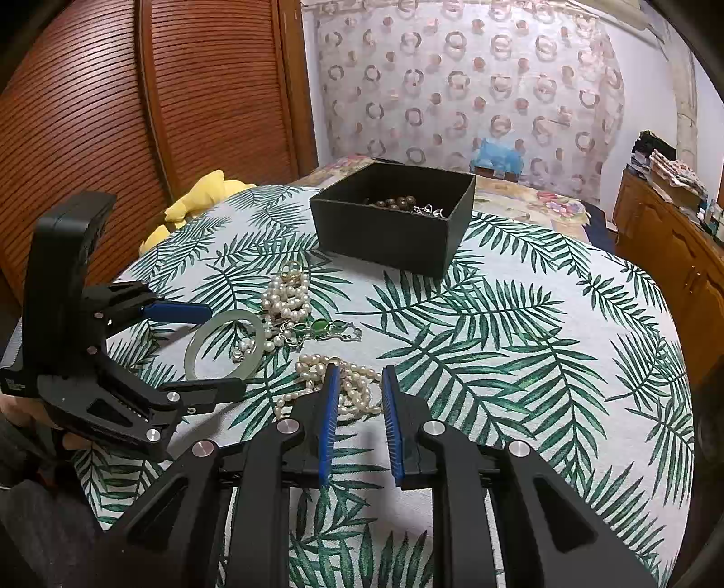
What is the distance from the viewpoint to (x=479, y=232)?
0.918ft

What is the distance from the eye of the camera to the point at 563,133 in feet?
4.048

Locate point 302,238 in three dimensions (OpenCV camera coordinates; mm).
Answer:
(-65, -75, 301)

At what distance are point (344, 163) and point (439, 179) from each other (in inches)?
50.41

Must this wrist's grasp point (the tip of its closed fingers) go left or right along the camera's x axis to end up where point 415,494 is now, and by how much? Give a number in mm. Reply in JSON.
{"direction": "right", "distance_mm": 26}

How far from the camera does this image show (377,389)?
16.3 cm

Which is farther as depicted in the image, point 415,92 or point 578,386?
point 415,92

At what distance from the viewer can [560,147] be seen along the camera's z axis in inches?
51.38

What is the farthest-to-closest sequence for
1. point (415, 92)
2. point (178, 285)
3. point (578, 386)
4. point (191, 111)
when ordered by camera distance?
point (415, 92), point (191, 111), point (178, 285), point (578, 386)

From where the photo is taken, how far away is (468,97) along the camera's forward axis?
142.4 centimetres

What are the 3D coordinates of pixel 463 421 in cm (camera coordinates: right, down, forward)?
(5.8, 6.5, 14.0)

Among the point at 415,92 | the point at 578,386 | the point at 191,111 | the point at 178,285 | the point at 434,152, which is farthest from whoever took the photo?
the point at 434,152

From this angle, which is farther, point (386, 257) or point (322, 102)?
point (322, 102)

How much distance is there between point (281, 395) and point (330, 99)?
95.66 inches

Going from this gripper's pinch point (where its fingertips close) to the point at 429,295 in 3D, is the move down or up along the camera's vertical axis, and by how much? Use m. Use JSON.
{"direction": "up", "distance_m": 0.044}

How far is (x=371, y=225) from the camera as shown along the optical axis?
0.736ft

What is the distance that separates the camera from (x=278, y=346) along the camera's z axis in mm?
192

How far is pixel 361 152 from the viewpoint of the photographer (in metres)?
2.075

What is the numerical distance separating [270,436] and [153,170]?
1.072 metres

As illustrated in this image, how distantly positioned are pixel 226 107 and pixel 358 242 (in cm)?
109.5

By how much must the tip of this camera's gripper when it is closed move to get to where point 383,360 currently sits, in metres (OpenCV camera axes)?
(0.013, -0.001, 0.048)

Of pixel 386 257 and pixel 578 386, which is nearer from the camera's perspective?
pixel 578 386

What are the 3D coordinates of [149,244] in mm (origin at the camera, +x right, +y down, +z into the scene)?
(-550, -157, 560)

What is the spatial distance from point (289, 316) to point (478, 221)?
0.787 ft

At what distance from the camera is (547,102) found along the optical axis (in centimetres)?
116.1

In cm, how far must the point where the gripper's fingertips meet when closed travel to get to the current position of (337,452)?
4.6

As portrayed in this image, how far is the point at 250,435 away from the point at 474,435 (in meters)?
0.129
